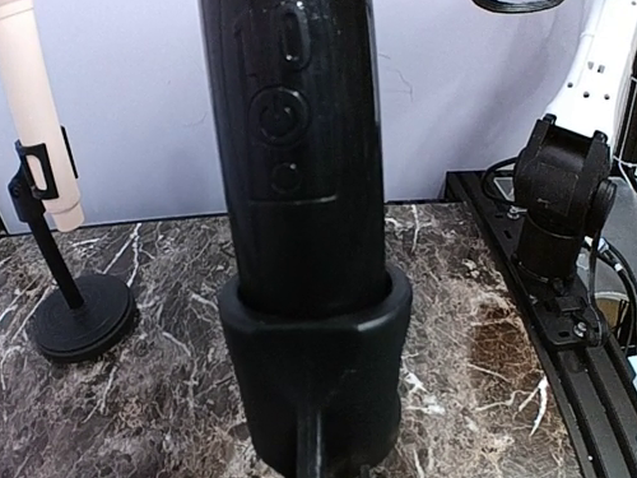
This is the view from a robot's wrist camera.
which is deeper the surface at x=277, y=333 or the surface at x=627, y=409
The surface at x=627, y=409.
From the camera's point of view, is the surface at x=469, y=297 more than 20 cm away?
Yes.
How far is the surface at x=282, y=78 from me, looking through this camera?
7.1 cm.
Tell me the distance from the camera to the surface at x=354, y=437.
9.0 cm.
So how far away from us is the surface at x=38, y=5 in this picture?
42.2 cm.
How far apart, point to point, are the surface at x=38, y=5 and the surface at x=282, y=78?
56.3 cm.
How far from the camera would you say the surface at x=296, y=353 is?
8.3 cm.
